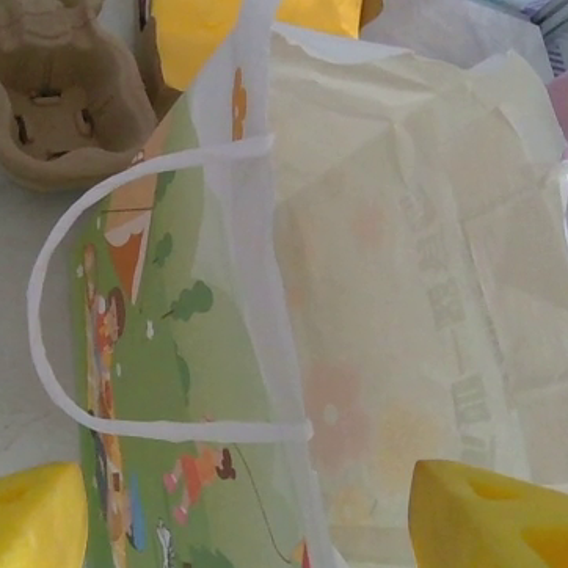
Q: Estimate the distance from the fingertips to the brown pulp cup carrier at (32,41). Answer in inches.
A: 14.0in.
